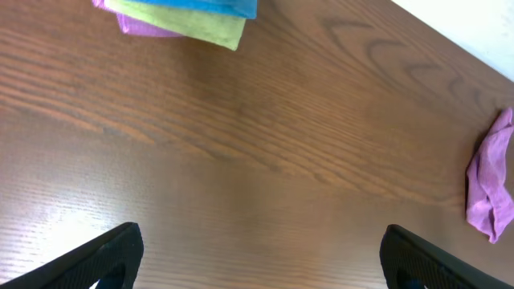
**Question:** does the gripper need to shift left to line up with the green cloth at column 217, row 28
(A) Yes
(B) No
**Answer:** (A) Yes

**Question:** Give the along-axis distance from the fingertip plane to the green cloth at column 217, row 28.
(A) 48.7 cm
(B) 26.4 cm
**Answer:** (B) 26.4 cm

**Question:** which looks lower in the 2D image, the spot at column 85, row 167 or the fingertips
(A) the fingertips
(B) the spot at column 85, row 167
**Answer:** (A) the fingertips

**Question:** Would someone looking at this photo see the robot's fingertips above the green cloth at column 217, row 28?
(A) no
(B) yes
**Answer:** (A) no

